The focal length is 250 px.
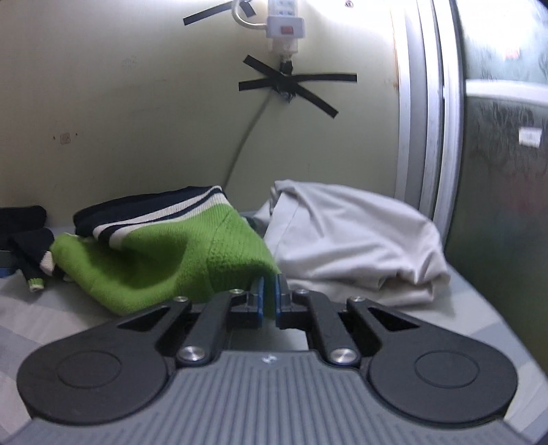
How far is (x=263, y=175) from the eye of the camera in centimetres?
55.4

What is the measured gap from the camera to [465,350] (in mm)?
55

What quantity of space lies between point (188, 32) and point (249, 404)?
63.2 centimetres

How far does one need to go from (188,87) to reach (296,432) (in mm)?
590

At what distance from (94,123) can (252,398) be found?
27.33 inches

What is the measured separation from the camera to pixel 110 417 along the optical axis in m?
0.036

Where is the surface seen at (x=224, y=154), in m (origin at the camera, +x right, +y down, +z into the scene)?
(-0.119, -0.192, 0.529)

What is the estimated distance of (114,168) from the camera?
521 mm

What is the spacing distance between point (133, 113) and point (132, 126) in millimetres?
32

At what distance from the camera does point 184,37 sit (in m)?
0.396

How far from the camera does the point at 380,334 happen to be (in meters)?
0.066

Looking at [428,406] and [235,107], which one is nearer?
[428,406]

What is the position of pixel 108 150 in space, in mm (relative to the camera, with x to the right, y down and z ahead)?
(-419, -225, 499)

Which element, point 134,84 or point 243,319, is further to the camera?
point 134,84

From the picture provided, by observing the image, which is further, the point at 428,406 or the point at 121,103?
the point at 121,103

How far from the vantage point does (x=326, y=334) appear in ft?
0.228

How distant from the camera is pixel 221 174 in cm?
54.9
